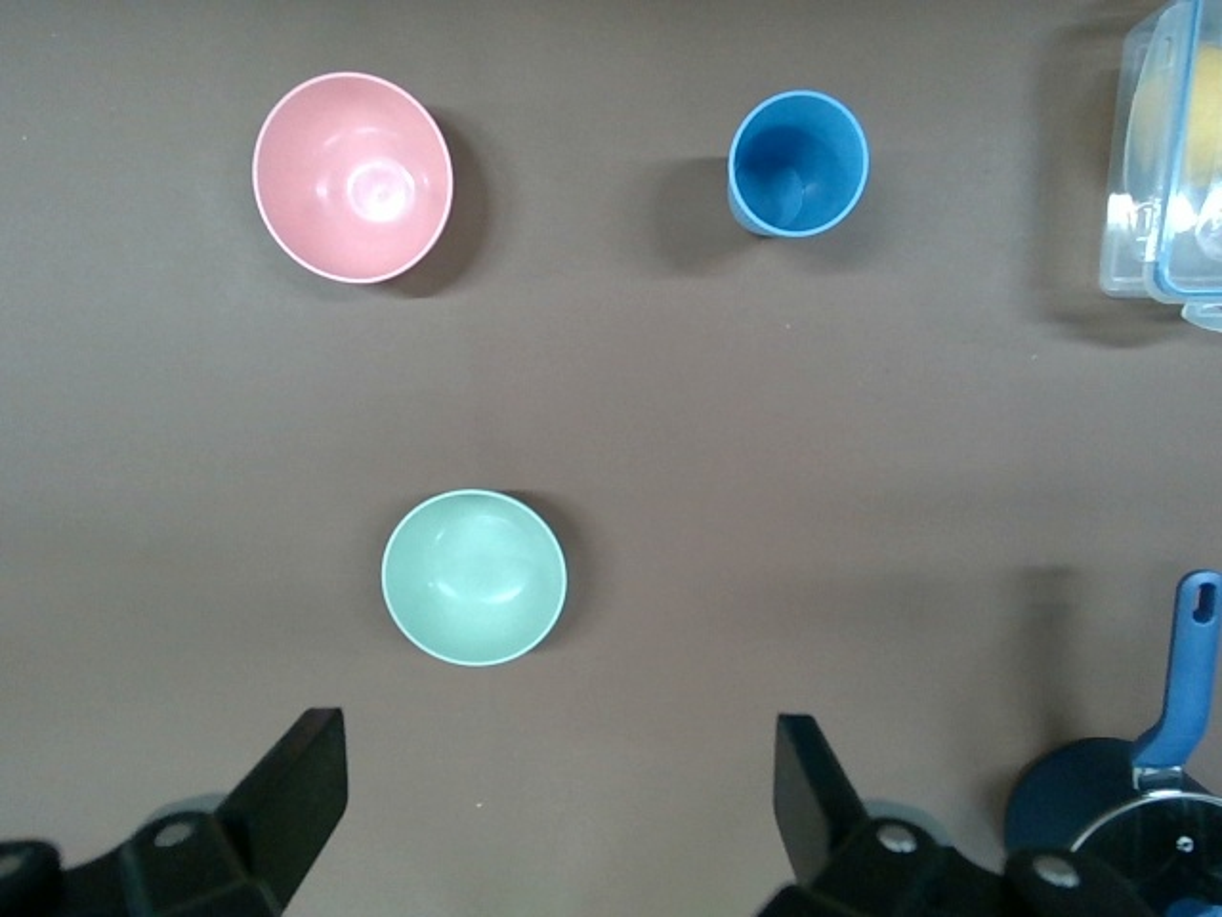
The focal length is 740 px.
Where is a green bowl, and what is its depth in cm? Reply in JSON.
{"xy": [472, 562], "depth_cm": 58.8}
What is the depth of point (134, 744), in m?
0.626
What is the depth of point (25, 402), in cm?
57.5
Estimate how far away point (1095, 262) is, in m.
0.545
